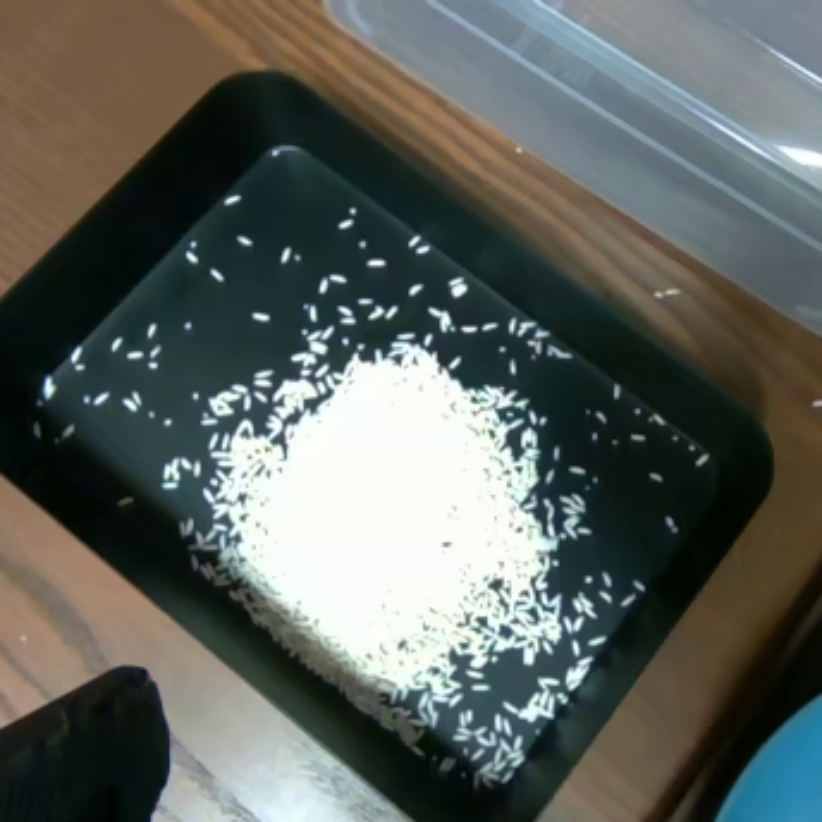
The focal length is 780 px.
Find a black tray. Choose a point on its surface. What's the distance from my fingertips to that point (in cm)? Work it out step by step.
Where the fingertips would meet: pixel (519, 707), depth ≈ 9.5 cm
Black tray: pixel (264, 144), depth ≈ 34.0 cm
Forward = object depth - fingertip depth = 34.0 - 9.5 = 24.5 cm
Right of the fingertips ≈ -11.5 cm
Down from the fingertips ≈ -16.0 cm
Distance = √(forward² + right² + down²) = √(24.5² + (-11.5)² + (-16.0)²) = 31.4 cm
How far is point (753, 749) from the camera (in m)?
0.302
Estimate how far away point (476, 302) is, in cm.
33.5
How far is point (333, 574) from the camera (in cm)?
30.8
